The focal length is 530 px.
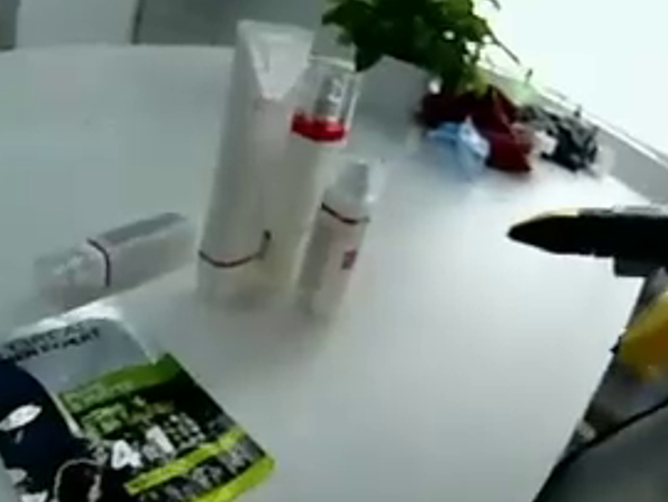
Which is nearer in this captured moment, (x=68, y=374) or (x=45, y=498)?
(x=45, y=498)

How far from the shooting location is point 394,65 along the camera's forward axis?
99.2cm

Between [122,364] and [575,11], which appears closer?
[122,364]

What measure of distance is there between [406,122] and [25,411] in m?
0.99

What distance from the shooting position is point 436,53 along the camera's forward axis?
3.135 feet

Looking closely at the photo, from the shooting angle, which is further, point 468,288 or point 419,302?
point 468,288

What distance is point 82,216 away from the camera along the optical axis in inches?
16.01

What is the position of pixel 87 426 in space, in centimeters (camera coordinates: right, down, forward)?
(-12.2, 8.6, 22.9)

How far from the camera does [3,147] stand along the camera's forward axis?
0.49 metres

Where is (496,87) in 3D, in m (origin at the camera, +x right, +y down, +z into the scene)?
(0.356, -0.357, 1.059)

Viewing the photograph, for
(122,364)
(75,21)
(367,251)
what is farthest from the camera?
(75,21)

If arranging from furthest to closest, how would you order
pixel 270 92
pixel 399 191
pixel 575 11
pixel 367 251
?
pixel 575 11 → pixel 399 191 → pixel 367 251 → pixel 270 92

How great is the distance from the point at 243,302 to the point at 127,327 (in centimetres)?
8.9

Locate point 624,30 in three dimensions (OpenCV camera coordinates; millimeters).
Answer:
(1286, -991, 1878)

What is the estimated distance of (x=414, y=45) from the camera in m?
0.93

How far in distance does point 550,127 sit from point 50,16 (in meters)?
2.40

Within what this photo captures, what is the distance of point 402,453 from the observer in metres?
0.29

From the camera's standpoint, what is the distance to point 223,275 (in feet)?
1.13

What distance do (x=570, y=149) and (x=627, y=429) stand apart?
1287 mm

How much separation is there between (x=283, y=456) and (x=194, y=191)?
0.31 m

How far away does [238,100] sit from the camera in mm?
287

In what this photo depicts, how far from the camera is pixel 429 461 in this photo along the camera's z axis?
0.29 meters

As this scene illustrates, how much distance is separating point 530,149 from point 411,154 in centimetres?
35.4
